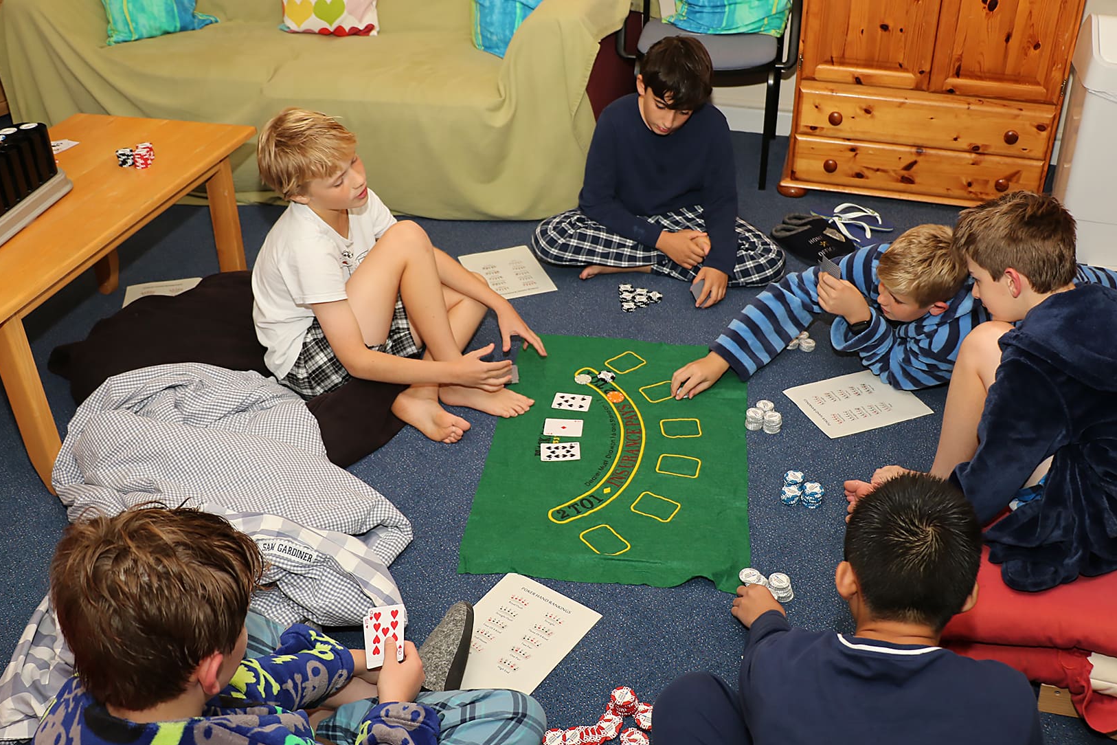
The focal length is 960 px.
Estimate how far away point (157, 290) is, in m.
3.182
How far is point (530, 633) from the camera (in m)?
2.041
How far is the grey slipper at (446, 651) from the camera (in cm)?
187.6
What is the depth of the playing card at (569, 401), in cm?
268.6
